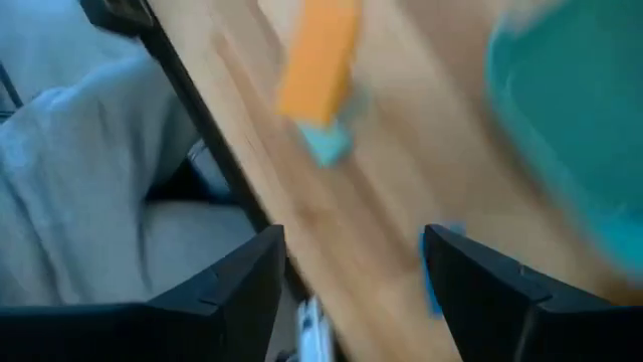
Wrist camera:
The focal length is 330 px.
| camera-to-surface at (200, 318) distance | 5.2 centimetres |
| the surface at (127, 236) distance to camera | 49.8 centimetres |
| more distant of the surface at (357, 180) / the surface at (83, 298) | the surface at (83, 298) |
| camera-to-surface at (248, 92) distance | 29.3 centimetres |
